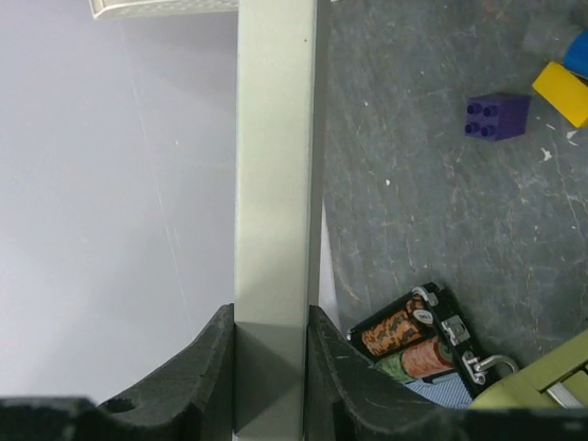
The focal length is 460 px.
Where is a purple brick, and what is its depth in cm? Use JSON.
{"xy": [497, 110], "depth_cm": 36.4}
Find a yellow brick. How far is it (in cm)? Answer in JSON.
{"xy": [569, 94], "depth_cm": 33.6}
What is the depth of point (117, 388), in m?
0.65
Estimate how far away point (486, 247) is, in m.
0.46
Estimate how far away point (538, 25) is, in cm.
33.2
